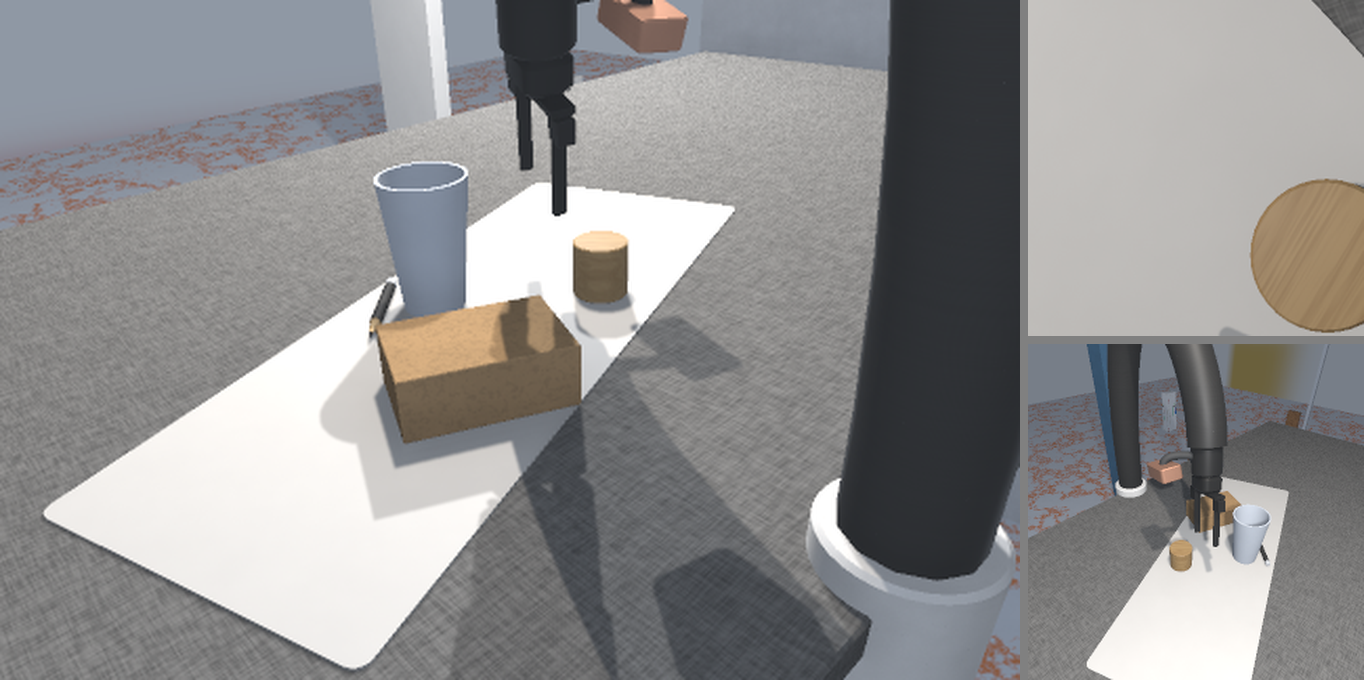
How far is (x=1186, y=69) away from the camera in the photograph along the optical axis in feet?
0.720

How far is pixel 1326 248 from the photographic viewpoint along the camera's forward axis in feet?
0.496

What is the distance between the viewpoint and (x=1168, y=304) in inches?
8.59

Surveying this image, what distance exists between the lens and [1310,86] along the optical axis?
0.202m

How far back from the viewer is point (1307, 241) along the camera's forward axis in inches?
6.03

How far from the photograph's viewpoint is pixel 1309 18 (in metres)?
0.203

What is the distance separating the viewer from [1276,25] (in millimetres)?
207

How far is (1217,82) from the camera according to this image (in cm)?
21.5
